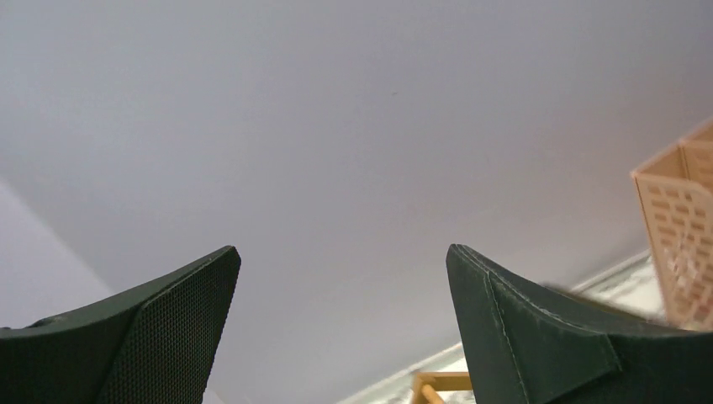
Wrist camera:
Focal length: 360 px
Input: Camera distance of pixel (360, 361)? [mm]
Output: I'd say 723 millimeters.
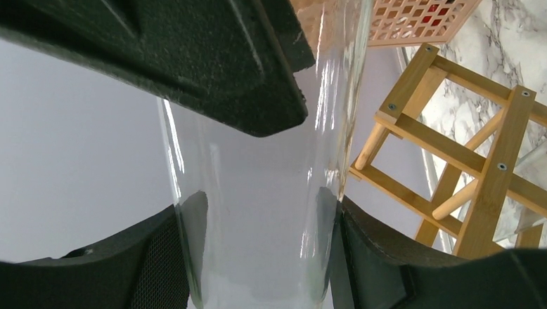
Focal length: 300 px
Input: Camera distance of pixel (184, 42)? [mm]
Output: I'd say 58 millimeters.
